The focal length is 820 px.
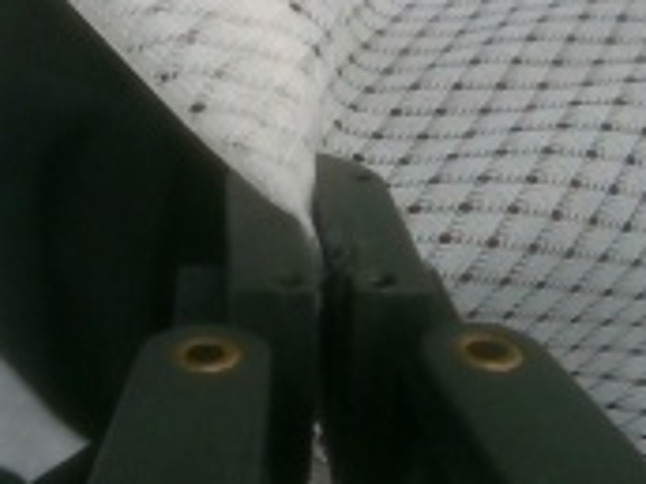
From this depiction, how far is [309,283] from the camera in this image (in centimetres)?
8.5

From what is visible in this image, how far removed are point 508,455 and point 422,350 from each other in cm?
1.4

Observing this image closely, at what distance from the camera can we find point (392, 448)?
85mm

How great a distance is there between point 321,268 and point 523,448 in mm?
31

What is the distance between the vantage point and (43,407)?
0.179 metres

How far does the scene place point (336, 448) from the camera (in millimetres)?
88

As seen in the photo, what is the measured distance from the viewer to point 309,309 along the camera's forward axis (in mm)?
83

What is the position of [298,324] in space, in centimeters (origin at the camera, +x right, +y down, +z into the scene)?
(-0.3, 0.8, 8.3)

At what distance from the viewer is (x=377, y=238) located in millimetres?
91

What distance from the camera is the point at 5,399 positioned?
0.176 m

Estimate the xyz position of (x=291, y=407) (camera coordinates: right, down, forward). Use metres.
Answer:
(-0.003, 0.016, 0.083)

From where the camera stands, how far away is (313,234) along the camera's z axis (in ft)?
0.310

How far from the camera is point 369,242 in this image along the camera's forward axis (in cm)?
9.0

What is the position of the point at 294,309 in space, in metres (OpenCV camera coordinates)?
(-0.003, 0.007, 0.083)
